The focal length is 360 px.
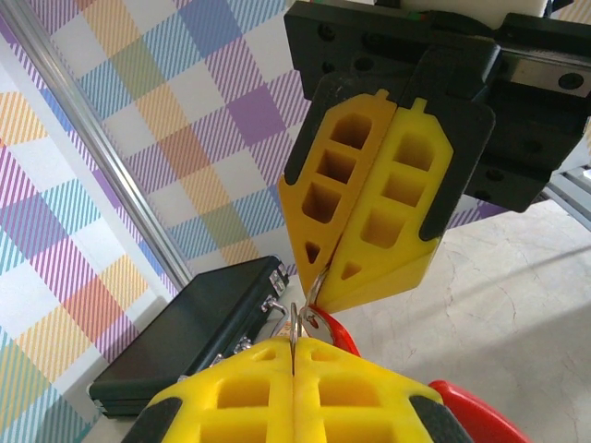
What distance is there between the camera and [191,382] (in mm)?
70

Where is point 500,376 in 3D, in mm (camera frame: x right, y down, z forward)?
(187, 137, 320)

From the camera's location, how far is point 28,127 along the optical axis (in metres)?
0.645

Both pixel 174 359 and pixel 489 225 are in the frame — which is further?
pixel 489 225

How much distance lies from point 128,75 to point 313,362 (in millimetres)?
765

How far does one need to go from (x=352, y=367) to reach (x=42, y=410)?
631 mm

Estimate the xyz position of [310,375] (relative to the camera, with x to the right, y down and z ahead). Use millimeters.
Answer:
(4, 30, 71)

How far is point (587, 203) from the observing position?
48.5cm

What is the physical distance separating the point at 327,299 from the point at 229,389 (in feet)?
0.133

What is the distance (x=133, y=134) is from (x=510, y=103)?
75.8cm

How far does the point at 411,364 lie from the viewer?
376 millimetres

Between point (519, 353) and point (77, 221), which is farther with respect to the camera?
point (77, 221)

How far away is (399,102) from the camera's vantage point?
0.102 m

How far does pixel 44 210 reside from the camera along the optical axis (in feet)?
2.049

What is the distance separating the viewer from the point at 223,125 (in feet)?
2.286

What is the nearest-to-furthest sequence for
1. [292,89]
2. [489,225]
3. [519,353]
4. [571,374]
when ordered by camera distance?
[571,374], [519,353], [489,225], [292,89]

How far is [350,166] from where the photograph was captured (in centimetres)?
10.7

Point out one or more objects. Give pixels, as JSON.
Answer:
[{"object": "thin keyring", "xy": [297, 318]}]
